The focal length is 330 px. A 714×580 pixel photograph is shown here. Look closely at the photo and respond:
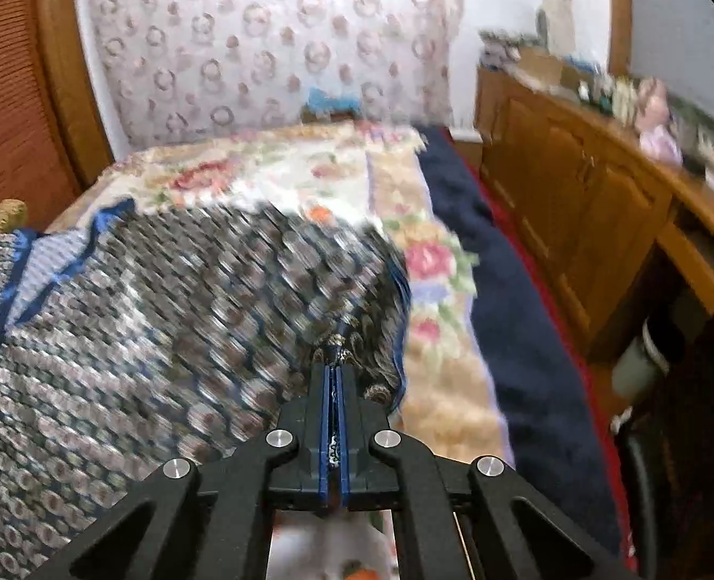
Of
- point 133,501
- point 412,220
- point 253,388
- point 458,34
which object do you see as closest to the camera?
point 133,501

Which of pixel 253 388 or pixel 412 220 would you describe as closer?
pixel 253 388

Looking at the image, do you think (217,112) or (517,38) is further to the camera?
(217,112)

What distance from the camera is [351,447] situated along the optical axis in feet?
0.249

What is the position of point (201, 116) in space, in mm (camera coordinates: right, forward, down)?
(-920, 1708, -1063)

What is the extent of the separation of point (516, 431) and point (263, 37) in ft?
6.601

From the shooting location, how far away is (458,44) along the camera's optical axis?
57.92 inches

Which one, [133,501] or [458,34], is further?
[458,34]

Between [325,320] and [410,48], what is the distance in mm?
1877

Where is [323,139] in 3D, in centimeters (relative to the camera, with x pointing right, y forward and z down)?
(-11.3, 114.1, -54.5)

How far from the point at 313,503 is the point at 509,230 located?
5.542ft

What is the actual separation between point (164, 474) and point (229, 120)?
2118mm

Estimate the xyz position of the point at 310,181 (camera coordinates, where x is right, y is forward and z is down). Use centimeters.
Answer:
(-12.4, 88.7, -29.7)

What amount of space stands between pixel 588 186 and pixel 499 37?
98.9 cm

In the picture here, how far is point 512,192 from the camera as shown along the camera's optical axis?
1489 millimetres

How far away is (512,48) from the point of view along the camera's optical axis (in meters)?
1.233

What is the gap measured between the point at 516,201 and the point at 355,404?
1.636 meters

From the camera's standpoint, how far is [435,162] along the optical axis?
0.983m

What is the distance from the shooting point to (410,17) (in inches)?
53.71

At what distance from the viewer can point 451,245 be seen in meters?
0.681

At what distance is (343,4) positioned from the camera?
52.03 inches

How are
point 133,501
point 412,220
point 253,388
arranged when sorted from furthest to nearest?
point 412,220 > point 253,388 > point 133,501

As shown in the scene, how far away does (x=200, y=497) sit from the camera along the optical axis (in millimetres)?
58
